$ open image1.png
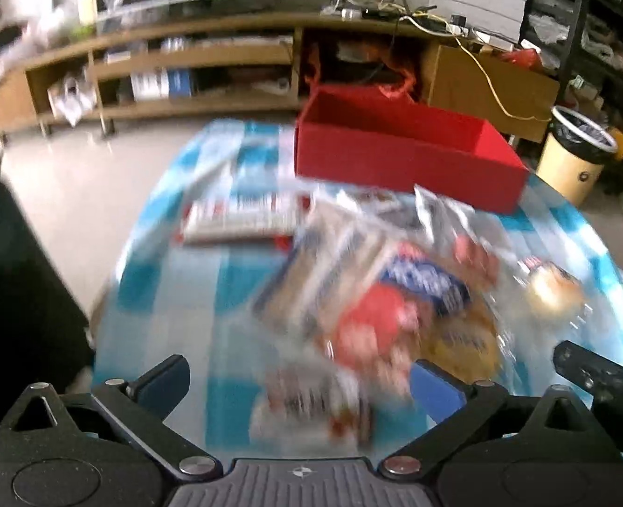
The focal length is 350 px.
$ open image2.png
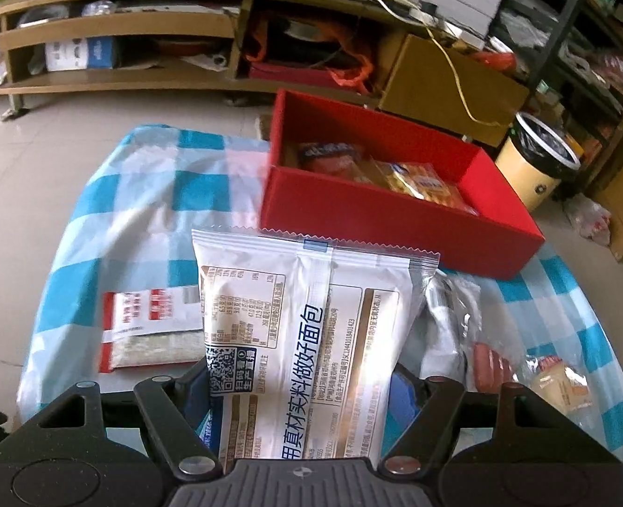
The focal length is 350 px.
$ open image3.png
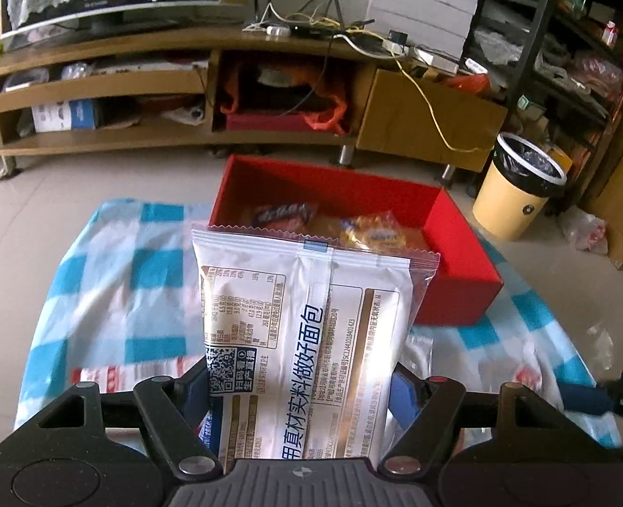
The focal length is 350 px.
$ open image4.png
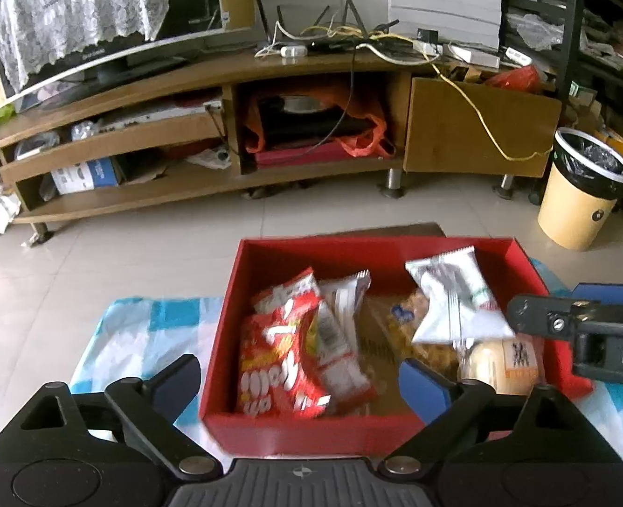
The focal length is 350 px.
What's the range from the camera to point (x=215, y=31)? around 73.8 cm
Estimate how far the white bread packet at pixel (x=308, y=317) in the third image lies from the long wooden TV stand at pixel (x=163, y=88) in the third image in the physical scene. around 80.1 cm
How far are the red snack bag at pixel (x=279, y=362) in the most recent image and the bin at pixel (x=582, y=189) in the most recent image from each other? around 85.1 cm
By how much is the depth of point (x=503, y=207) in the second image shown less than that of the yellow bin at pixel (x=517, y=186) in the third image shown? 48.7 cm
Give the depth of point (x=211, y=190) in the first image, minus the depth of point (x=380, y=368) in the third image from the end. 26.8 cm
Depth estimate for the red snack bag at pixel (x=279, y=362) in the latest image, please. around 23.5 cm
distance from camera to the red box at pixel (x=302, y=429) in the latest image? around 18.4 cm
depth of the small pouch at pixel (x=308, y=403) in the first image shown around 22.6 cm
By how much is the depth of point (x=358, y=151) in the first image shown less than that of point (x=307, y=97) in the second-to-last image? 51.6 cm
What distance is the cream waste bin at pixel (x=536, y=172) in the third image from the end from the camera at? around 84.9 cm
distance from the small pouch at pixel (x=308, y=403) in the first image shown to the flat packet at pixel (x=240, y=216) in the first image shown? around 19.2 cm
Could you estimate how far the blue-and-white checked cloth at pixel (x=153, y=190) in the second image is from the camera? around 29.4 cm
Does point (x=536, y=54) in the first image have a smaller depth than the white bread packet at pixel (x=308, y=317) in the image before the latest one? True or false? false
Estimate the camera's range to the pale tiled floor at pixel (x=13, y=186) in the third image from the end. around 58.2 cm
